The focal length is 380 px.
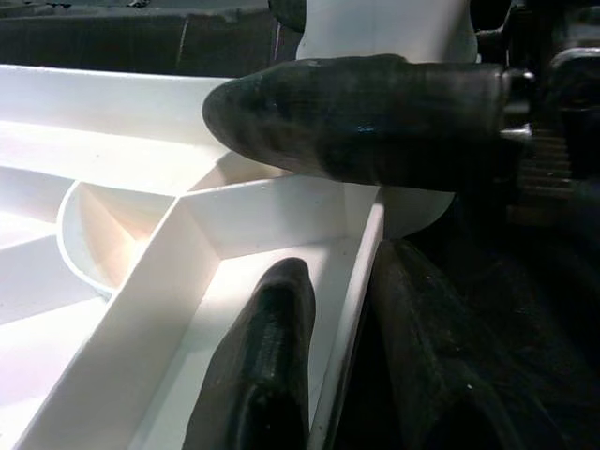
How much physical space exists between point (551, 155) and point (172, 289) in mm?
100

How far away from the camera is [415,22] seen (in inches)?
3.25

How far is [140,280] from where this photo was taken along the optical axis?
0.099 m

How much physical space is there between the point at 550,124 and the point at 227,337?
72 millimetres

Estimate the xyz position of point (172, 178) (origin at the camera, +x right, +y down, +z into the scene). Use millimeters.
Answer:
(-54, -19, 158)

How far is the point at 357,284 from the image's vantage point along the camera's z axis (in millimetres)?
77

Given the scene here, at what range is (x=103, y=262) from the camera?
0.399 feet

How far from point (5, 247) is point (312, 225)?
0.095m

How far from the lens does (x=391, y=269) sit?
79 millimetres

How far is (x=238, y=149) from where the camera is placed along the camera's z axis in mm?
105

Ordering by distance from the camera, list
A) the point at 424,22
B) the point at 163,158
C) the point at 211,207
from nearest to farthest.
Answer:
the point at 424,22
the point at 211,207
the point at 163,158

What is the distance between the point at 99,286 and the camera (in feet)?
0.322

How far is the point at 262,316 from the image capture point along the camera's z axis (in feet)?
0.225

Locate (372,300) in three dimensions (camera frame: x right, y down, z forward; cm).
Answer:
(1.6, 1.8, 8.7)

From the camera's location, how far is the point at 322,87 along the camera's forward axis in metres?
0.077

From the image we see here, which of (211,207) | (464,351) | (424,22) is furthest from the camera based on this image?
(211,207)

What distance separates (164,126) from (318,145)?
11.1 cm

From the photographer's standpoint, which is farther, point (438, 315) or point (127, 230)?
point (127, 230)

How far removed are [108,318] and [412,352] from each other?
0.228ft

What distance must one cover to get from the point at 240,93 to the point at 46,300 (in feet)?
0.337

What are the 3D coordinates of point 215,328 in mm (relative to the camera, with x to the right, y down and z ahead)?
(-27, 33, 118)

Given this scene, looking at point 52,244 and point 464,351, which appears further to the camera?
point 52,244

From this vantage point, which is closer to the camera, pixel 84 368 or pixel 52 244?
pixel 84 368
